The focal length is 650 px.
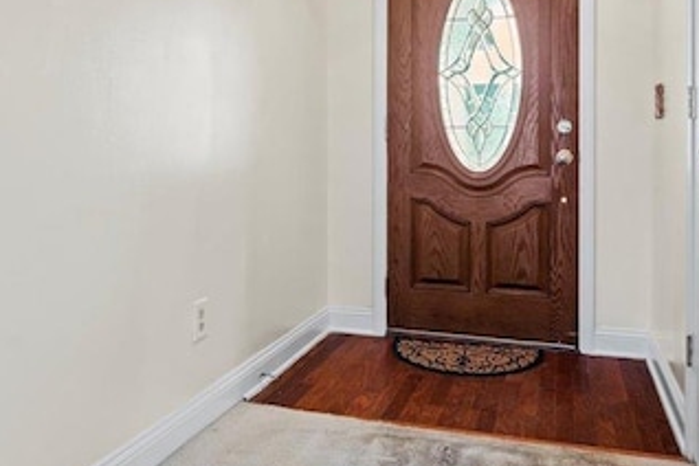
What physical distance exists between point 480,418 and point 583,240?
1.12m

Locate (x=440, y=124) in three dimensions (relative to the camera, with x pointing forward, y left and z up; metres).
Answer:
(3.19, -0.46, 0.55)

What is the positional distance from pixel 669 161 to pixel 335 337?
5.84 ft

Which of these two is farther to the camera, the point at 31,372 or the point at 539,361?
the point at 539,361

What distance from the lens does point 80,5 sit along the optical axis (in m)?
1.59

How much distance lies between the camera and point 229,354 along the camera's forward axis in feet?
8.06

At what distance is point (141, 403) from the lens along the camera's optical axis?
1961 millimetres

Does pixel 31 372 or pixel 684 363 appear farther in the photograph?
pixel 684 363

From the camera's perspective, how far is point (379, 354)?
308 cm

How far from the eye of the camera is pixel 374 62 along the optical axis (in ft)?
10.7

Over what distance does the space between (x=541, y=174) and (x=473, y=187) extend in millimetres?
330

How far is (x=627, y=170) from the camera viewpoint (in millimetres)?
2953

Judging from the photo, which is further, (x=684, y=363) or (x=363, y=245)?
(x=363, y=245)

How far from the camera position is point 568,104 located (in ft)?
9.80

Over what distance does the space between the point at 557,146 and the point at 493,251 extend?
1.96ft

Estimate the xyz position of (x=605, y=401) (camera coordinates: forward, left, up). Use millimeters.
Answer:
(2531, -977, -628)

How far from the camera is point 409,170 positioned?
328cm

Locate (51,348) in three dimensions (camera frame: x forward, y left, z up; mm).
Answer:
(1610, 712, -269)

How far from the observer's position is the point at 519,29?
3.02m

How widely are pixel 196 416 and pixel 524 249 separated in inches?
67.5

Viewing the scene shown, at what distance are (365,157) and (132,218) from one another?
167cm

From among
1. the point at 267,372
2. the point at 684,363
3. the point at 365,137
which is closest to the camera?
the point at 684,363

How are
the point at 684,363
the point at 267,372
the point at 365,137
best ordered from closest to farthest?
1. the point at 684,363
2. the point at 267,372
3. the point at 365,137
